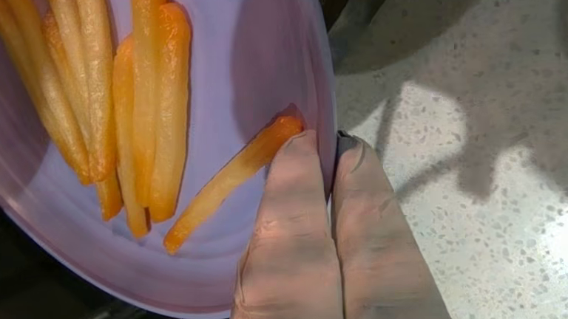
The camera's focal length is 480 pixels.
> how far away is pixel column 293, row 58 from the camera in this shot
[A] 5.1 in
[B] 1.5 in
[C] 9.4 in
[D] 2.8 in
A
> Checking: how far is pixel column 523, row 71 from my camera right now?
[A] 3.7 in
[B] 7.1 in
B
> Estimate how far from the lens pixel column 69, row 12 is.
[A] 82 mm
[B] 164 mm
B
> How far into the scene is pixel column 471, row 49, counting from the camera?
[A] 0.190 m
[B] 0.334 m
A
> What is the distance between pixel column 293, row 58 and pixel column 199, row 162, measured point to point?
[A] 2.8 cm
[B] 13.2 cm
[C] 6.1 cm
C
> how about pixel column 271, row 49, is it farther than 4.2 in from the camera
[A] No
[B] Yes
B
